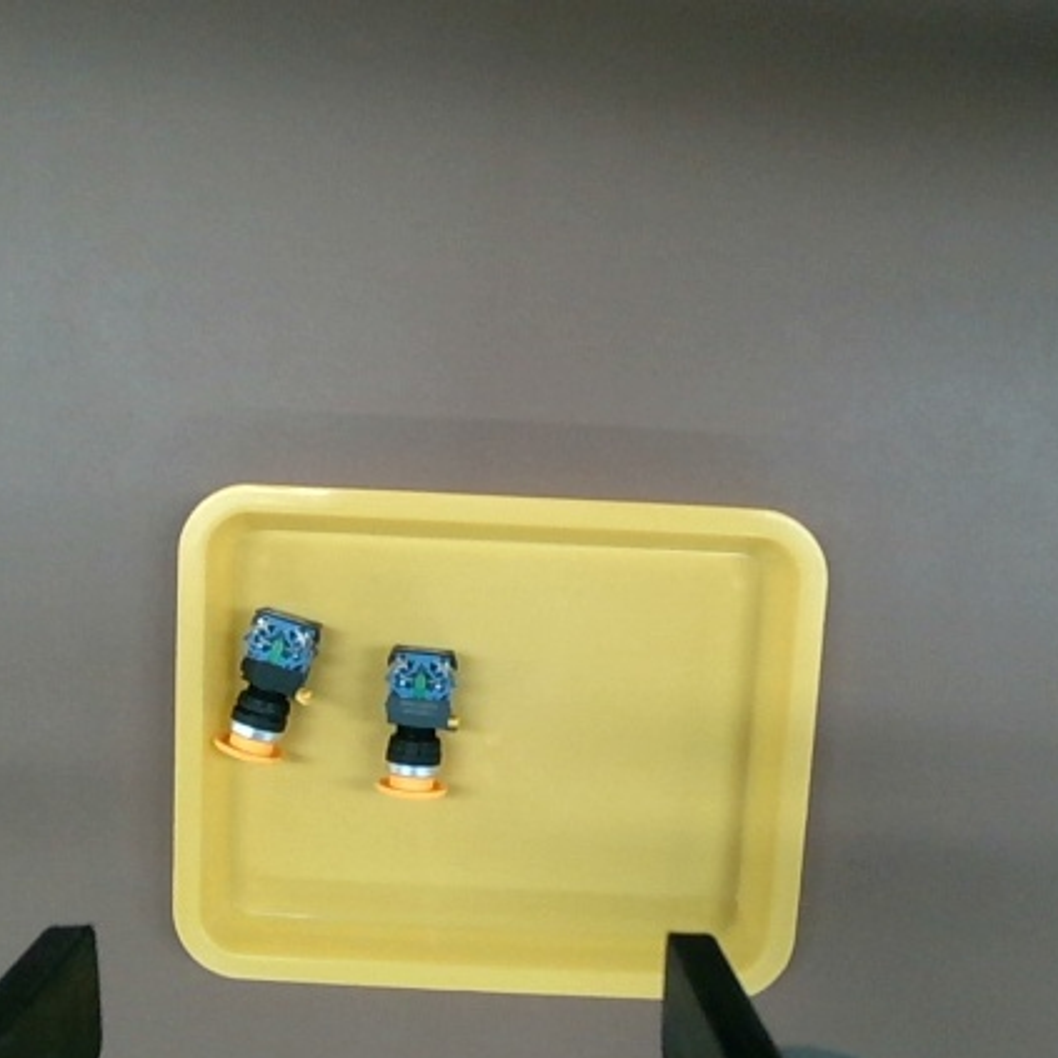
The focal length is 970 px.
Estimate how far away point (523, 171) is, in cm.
50.1
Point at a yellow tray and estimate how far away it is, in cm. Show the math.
Location: (636, 644)
Edge pixels: (175, 729), (809, 758)
Size in the image = √((809 - 175)² + (758 - 729)²) = 635 px
Real size ≈ 32.8 cm
Distance = focal length × real size / size in the image = 970 × 32.8 / 635 = 50.1 cm
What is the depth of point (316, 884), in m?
0.542
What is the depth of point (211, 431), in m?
0.517
